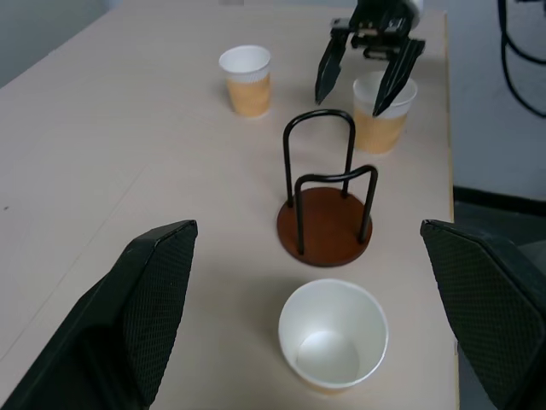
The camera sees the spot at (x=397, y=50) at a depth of three hundred sixteen millimetres.
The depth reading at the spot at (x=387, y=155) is four hundred thirty-two millimetres.
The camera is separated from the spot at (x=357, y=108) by three hundred ninety-five millimetres.
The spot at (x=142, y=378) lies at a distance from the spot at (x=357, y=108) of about three hundred eighty-two millimetres.
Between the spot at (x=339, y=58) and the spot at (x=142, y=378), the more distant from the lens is the spot at (x=339, y=58).
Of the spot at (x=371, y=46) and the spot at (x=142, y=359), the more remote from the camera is the spot at (x=371, y=46).
